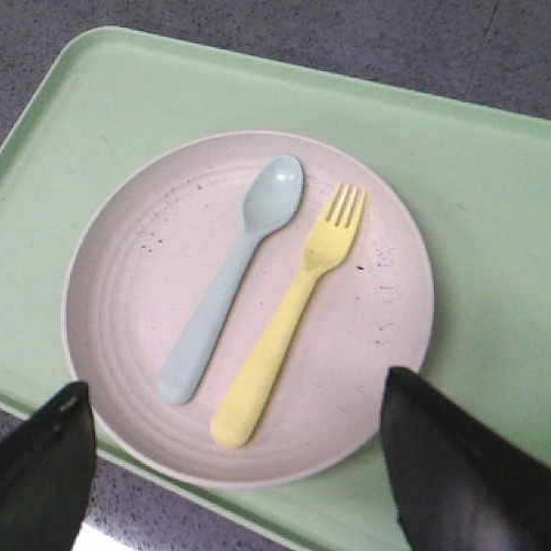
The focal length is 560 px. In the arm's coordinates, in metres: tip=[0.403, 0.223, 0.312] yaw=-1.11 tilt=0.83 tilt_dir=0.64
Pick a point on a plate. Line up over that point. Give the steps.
Plate: pixel (157, 241)
Where the gripper would land: (319, 486)
Gap right in the picture ≈ -0.089 m
Gap up in the picture ≈ 0.147 m
Picture right, in the arm's axes = (cos(yaw), sin(yaw)) = (cos(-1.11), sin(-1.11)) = (0.445, -0.896)
Picture up, in the arm's axes = (-sin(yaw), cos(yaw)) = (0.896, 0.445)
Move = gap right × picture right + gap up × picture up = -0.089 × (0.445, -0.896) + 0.147 × (0.896, 0.445) = (0.092, 0.145) m
Target = tip + move = (0.403, 0.223) + (0.092, 0.145) = (0.495, 0.368) m
Distance to move = √(0.092² + 0.145²) = 0.172 m
Lined up to begin with (within 0.02 m)? 0.172 ≥ 0.02, so no
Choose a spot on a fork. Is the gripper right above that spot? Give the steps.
Fork: pixel (328, 243)
Where the gripper would land: (319, 486)
Gap right in the picture ≈ 0.017 m
Gap up in the picture ≈ 0.130 m
Picture right, in the arm's axes = (cos(yaw), sin(yaw)) = (cos(-1.11), sin(-1.11)) = (0.445, -0.896)
Picture up, in the arm's axes = (-sin(yaw), cos(yaw)) = (0.896, 0.445)
Move = gap right × picture right + gap up × picture up = 0.017 × (0.445, -0.896) + 0.130 × (0.896, 0.445) = (0.124, 0.043) m
Target = tip + move = (0.403, 0.223) + (0.124, 0.043) = (0.527, 0.266) m
Distance to move = √(0.124² + 0.043²) = 0.131 m
Lined up (within 0.02 m)? 0.131 ≥ 0.02, so no
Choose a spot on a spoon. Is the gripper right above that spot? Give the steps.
Spoon: pixel (272, 200)
Where the gripper would land: (319, 486)
Gap right in the picture ≈ -0.014 m
Gap up in the picture ≈ 0.165 m
Picture right, in the arm's axes = (cos(yaw), sin(yaw)) = (cos(-1.11), sin(-1.11)) = (0.445, -0.896)
Picture up, in the arm's axes = (-sin(yaw), cos(yaw)) = (0.896, 0.445)
Move = gap right × picture right + gap up × picture up = -0.014 × (0.445, -0.896) + 0.165 × (0.896, 0.445) = (0.142, 0.086) m
Target = tip + move = (0.403, 0.223) + (0.142, 0.086) = (0.545, 0.309) m
Distance to move = √(0.142² + 0.086²) = 0.166 m
Lined up (within 0.02 m)? 0.166 ≥ 0.02, so no
